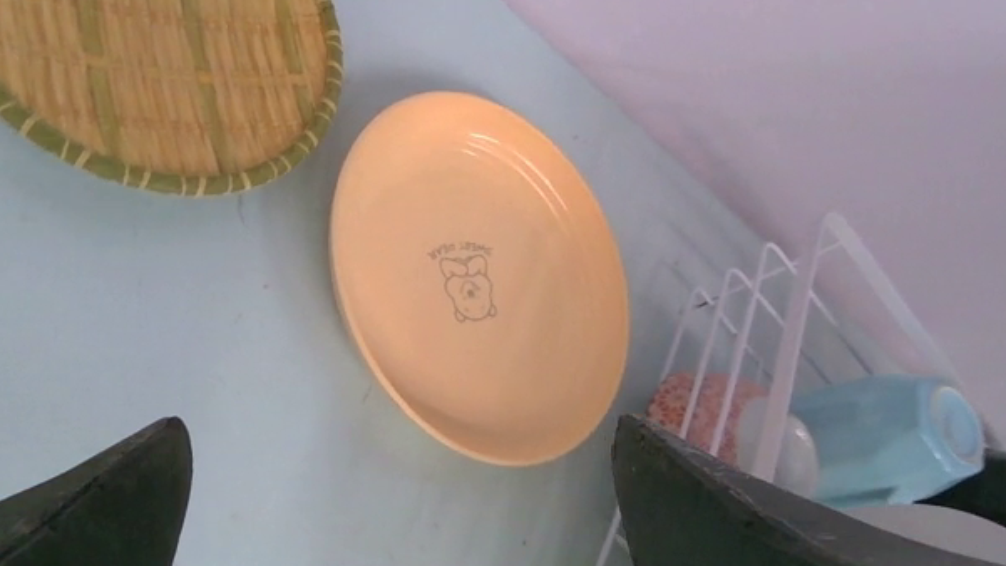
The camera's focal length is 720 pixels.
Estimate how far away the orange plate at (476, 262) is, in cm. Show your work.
Physical size ≈ 19.7 cm
Edge pixels: (387, 108), (571, 447)
Size in pixels = √((571 - 387)² + (447 - 108)²) = 386 px
Distance from the camera = focal length × physical size / size in pixels = 720 × 19.7 / 386 = 36.7 cm
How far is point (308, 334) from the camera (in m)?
0.333
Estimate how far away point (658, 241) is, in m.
0.508
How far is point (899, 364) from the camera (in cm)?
69.2
